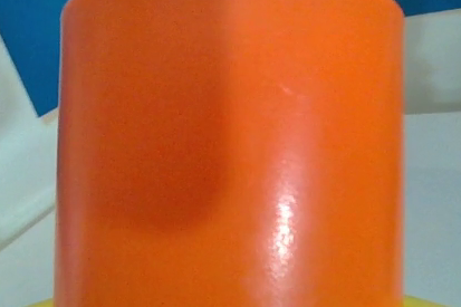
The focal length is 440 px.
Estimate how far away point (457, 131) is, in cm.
54.5
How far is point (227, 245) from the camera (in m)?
0.053
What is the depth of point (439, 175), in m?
0.470
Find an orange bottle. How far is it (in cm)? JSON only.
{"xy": [228, 245], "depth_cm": 5.3}
